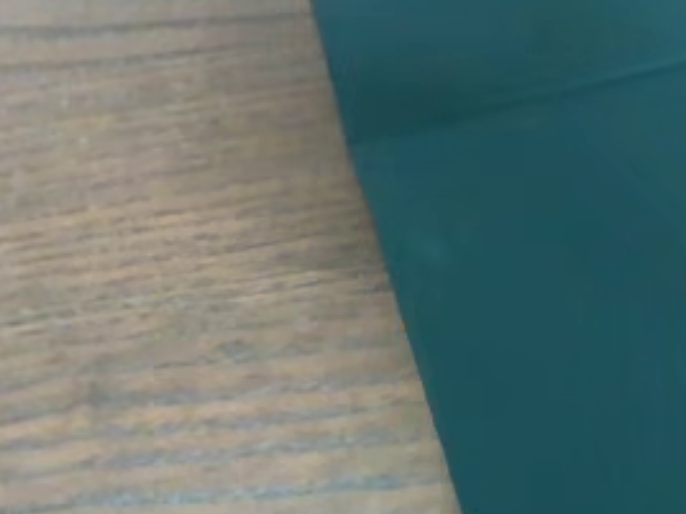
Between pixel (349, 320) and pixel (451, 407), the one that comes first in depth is pixel (451, 407).
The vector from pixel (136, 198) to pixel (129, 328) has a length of 48 mm.
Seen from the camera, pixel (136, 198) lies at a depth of 308 mm.
